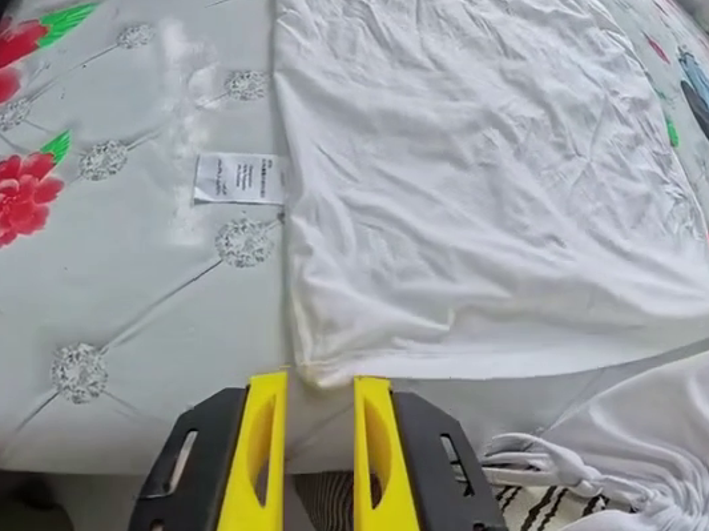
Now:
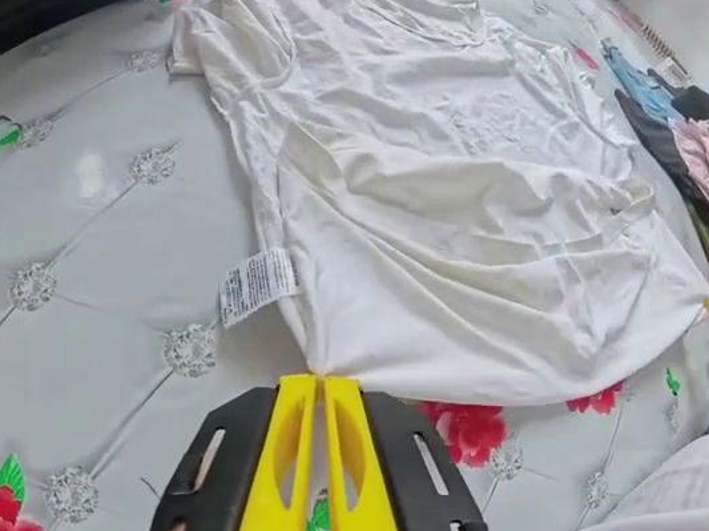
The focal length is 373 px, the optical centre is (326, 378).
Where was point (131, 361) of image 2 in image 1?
[197, 81]
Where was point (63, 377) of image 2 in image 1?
[137, 85]
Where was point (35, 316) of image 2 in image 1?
[131, 51]
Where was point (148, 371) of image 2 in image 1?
[208, 89]
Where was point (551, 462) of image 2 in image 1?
[573, 290]
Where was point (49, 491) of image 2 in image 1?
[86, 155]
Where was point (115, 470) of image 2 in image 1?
[151, 145]
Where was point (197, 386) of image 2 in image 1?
[245, 104]
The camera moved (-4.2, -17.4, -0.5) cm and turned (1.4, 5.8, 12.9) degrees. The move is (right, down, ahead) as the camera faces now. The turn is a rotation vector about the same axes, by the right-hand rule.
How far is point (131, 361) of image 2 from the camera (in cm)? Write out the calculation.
Match in image 1: (197, 81)
Lens distortion: too large to triangulate
Estimated depth ≈ 21.3 cm
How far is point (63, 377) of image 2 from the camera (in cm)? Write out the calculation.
Match in image 1: (137, 85)
Lens distortion: too large to triangulate
Estimated depth ≈ 20.0 cm
